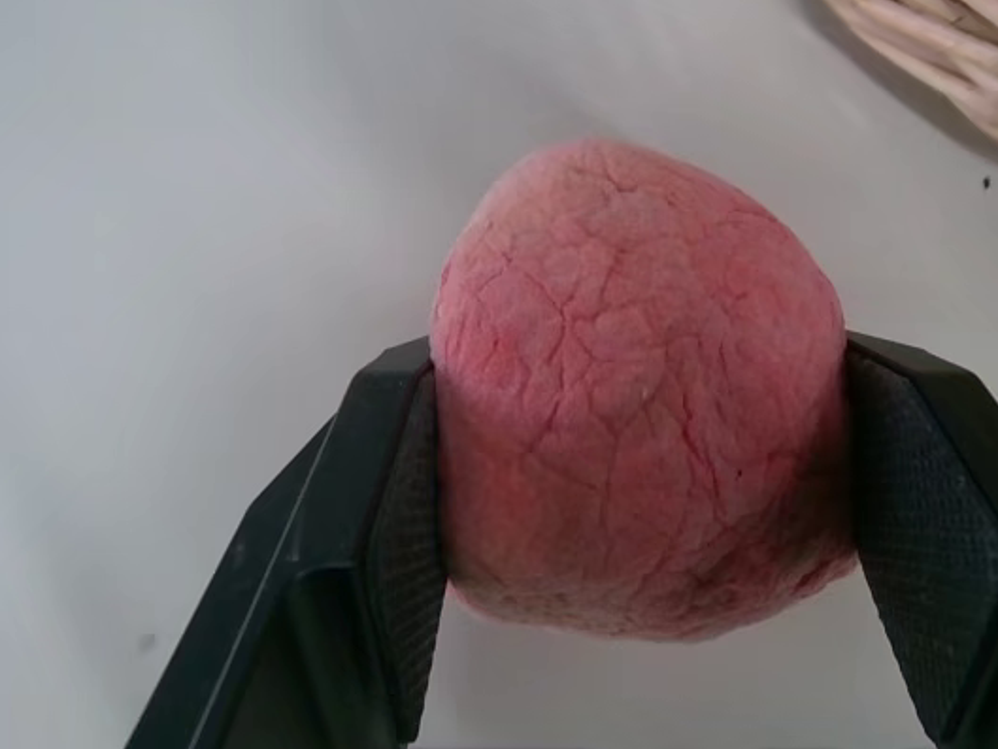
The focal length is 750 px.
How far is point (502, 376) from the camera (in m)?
0.08
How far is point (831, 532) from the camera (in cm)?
8.3
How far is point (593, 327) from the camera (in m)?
0.07
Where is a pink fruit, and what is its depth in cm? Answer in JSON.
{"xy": [638, 338], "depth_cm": 7.5}
